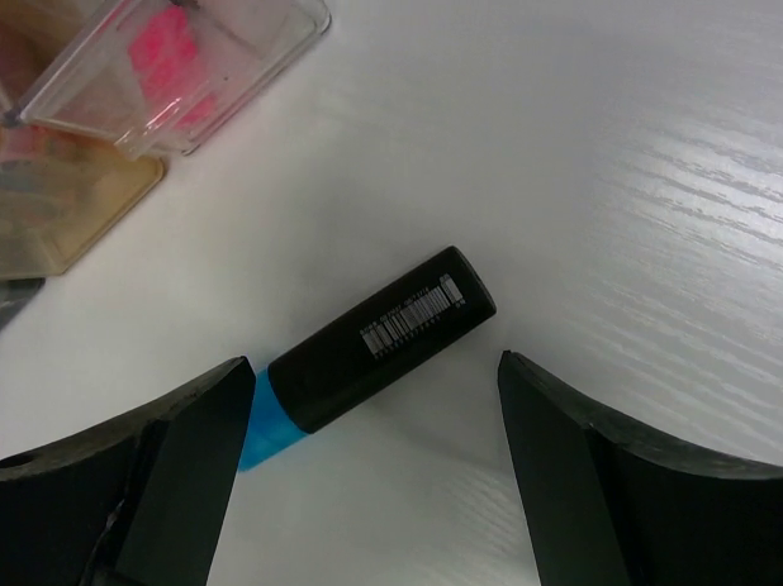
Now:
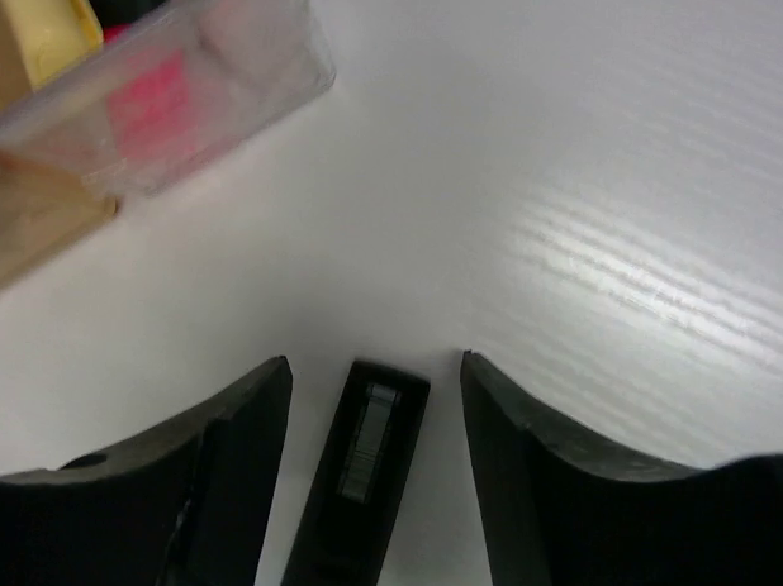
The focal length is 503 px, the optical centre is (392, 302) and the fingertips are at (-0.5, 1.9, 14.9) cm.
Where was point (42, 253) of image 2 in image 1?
[114, 216]
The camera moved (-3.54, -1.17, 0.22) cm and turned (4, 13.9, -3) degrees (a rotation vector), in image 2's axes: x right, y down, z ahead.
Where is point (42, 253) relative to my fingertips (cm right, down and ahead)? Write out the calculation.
In image 1: (114, 216)
Lens distortion: small
Corrected for the turn = (114, 216) rotated by (-4, -13.9, 3) degrees = (-64, 219)
Shift in x = -64 - 42 = -106 px
Pixels from centre = -64 - 392 = -456 px
Depth = (focal length * move right - pixels from centre * move ahead) / shift = (503 * (-3.54) - (-456) * 0.22) / (-106) = (-1780.62 - (-100.32)) / (-106) = -1680.3 / (-106) = 15.9 cm
Right of the camera: about -11.3 cm
Down from the camera: about -1.6 cm
From the fingertips = (right, down, depth) - fingertips = (-11.3, -1.6, 15.9) - (-0.5, 1.9, 14.9) = (-10.8, -3.5, 1.0) cm
If I closed now, would that point be between the fingertips? no
